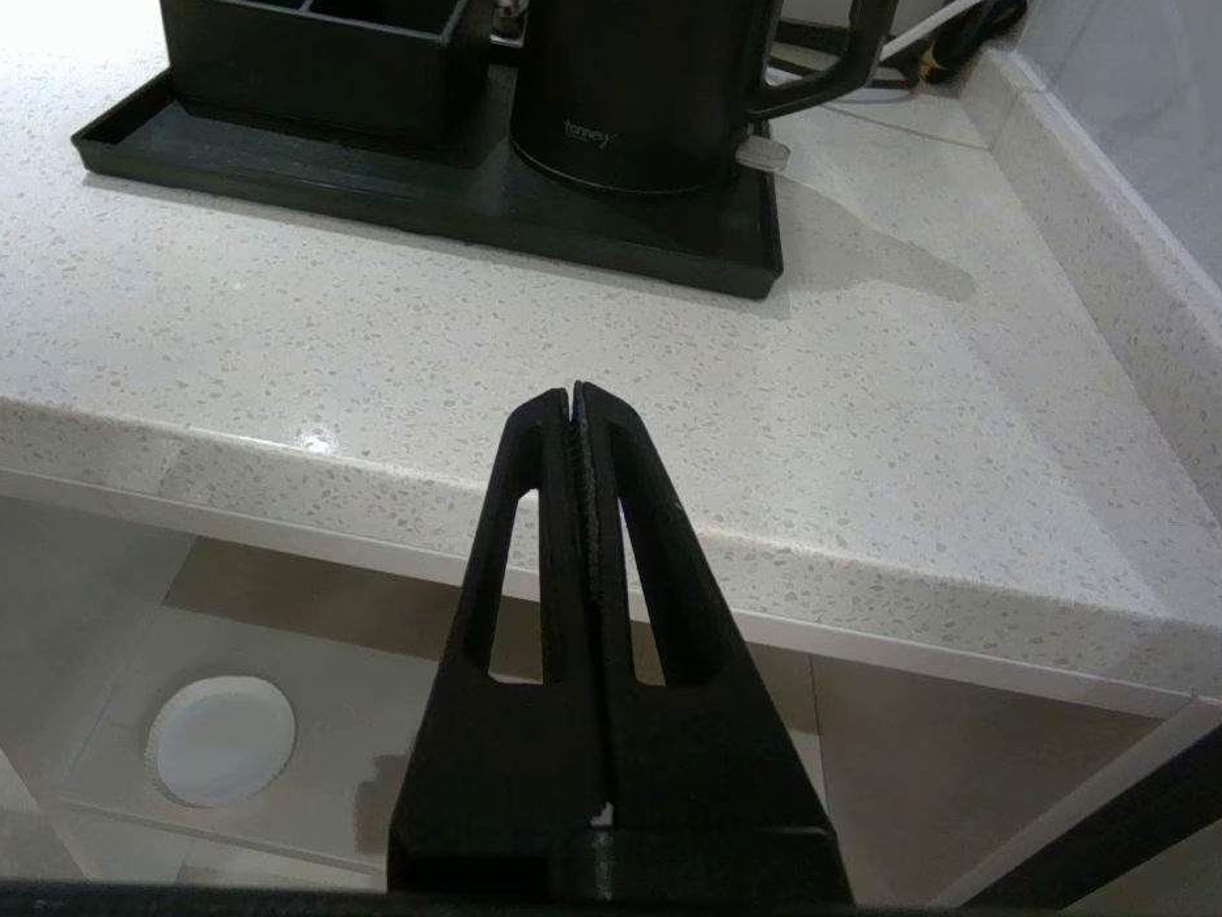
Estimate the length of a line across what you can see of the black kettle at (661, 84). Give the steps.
Physical size ≈ 17.9 cm
Endpoints: (517, 84), (862, 84)
Size in pixels = 862 − 517 = 345 px
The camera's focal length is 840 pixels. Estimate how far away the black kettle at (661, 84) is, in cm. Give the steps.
Distance = focal length × physical size ÷ size in pixels = 840 × 17.9 ÷ 345 = 43.6 cm
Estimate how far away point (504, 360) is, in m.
0.345
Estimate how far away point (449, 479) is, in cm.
29.0
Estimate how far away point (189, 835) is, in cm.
61.6
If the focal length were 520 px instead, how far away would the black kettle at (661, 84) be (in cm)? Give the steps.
Distance = focal length × physical size ÷ size in pixels = 520 × 17.9 ÷ 345 = 27.0 cm
